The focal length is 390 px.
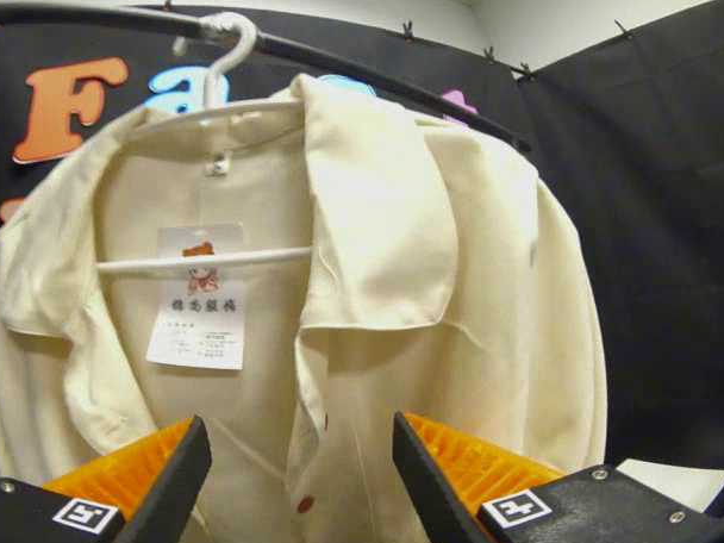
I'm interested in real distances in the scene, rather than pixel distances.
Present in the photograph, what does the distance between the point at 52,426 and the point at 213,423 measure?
0.384 ft

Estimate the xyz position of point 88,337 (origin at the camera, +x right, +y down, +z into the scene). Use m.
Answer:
(-0.161, 0.049, 0.183)

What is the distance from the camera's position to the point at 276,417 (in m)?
0.211

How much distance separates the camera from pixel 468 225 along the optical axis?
0.596 feet

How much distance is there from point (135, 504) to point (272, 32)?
1219mm

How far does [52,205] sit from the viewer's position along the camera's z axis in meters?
0.178

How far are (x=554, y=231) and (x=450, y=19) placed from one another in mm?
2719

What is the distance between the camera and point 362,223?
0.169 metres

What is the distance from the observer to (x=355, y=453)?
20.1cm

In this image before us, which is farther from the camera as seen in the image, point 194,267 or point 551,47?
point 551,47

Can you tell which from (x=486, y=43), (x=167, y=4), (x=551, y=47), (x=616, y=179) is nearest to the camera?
(x=167, y=4)

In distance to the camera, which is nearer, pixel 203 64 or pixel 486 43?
pixel 203 64

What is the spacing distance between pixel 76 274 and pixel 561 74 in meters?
1.690

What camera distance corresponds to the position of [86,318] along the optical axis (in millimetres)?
184

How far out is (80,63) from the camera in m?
0.631

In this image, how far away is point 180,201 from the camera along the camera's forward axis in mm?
210

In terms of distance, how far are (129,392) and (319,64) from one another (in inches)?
12.16

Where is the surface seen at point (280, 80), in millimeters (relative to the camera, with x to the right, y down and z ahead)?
(-202, -586, 894)

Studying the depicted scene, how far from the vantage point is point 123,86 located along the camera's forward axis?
0.699 metres

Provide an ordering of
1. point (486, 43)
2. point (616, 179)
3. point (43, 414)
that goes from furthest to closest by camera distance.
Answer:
point (486, 43)
point (616, 179)
point (43, 414)

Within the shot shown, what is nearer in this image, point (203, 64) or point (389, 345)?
point (389, 345)

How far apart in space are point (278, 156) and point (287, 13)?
3.658ft

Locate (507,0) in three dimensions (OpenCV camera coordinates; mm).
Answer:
(1113, -1994, 1813)
